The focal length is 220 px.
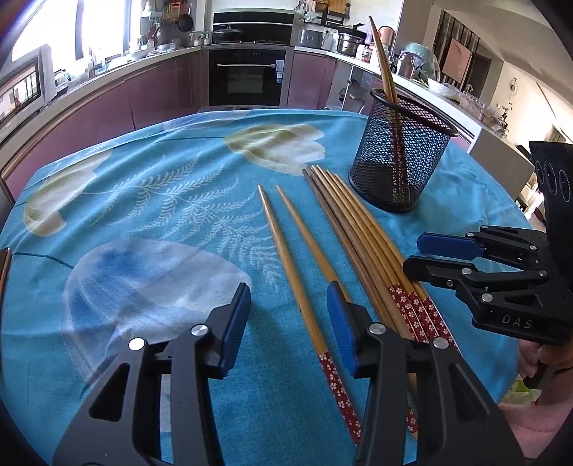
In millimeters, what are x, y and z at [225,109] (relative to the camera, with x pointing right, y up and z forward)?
(-682, 1323, 2053)

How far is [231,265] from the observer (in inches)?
5.55

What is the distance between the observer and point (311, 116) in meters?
0.311

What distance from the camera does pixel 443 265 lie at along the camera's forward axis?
120 millimetres

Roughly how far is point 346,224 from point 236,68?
2306 millimetres

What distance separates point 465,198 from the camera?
249 millimetres

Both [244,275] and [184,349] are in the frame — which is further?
[244,275]

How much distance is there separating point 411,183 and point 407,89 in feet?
2.957

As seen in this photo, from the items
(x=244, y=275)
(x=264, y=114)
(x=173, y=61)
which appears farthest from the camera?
(x=173, y=61)

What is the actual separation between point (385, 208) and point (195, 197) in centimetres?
17.6

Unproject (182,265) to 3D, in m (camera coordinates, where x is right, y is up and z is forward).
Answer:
(-0.071, -0.022, 0.135)

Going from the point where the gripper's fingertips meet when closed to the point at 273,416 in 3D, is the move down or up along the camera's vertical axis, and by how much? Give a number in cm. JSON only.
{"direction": "down", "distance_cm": 6.1}

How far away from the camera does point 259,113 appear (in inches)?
11.49

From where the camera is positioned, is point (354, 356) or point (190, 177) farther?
point (190, 177)

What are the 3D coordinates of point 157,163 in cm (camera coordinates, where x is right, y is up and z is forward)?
(-14.0, 7.2, 19.9)

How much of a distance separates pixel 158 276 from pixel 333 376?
0.125 metres

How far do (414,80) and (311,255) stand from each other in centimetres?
136.8

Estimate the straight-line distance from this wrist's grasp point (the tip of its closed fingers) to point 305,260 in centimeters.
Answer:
2.9

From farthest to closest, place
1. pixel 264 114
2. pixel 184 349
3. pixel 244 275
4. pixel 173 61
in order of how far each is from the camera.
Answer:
pixel 173 61 → pixel 264 114 → pixel 244 275 → pixel 184 349

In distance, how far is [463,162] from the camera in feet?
1.140

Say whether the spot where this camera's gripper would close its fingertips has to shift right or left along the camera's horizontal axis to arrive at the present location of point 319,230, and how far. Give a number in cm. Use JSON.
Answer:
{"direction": "right", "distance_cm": 2.5}

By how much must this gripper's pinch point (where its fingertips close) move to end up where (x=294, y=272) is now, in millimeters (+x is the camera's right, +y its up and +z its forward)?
(4, 8, 12)

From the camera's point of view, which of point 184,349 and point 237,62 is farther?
point 237,62

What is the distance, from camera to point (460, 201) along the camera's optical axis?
23.8 cm

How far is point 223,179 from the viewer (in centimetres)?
19.6

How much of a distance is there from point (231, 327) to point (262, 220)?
0.100m

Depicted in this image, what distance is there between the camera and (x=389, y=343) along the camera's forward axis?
6.9 centimetres
